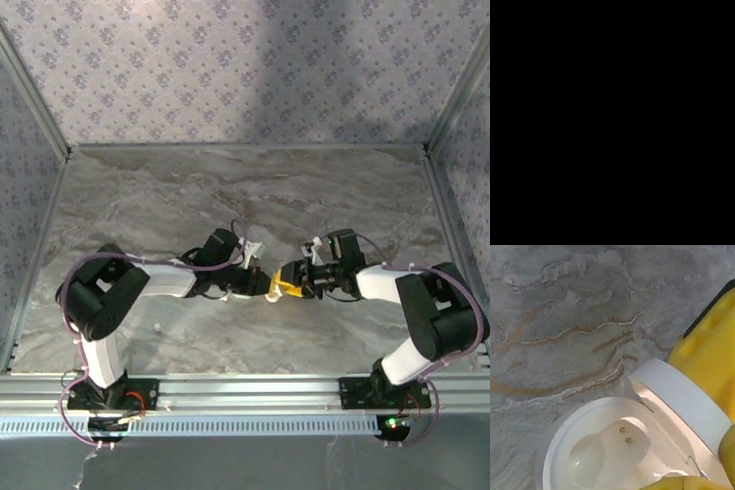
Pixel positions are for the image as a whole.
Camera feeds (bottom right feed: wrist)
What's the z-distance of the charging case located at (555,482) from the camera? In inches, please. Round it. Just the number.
4

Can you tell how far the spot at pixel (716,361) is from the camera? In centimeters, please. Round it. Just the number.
10

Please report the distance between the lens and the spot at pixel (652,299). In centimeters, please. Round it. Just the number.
15

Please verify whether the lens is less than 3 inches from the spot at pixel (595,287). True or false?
false

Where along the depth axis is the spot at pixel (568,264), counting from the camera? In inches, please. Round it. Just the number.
5

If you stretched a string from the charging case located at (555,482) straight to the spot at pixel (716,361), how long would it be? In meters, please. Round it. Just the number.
0.06

